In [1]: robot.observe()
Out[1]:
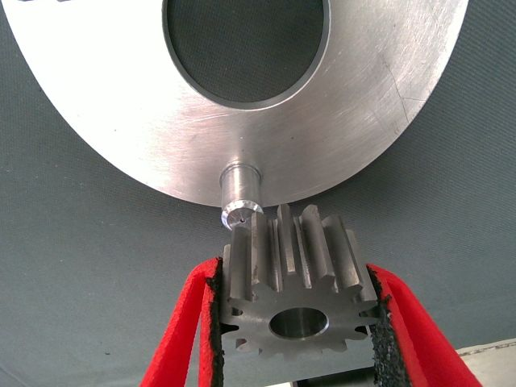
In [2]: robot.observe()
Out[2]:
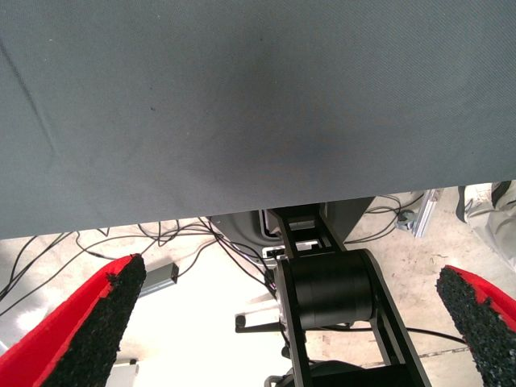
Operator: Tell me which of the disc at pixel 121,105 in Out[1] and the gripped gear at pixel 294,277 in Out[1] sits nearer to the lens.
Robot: the gripped gear
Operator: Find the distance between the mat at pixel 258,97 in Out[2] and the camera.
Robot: 19.5 centimeters
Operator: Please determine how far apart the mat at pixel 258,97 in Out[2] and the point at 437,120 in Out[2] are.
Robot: 12.6 centimeters
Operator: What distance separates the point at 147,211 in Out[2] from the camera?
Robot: 23.5 centimeters
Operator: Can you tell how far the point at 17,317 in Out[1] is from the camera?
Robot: 17.1 centimeters
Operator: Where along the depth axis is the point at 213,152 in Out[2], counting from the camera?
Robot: 21.3 centimeters
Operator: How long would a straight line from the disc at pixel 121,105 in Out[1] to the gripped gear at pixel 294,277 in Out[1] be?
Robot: 8.0 centimeters
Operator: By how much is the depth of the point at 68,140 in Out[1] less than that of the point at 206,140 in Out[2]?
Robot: 9.2 centimeters
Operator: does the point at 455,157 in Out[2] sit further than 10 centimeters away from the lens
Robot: yes
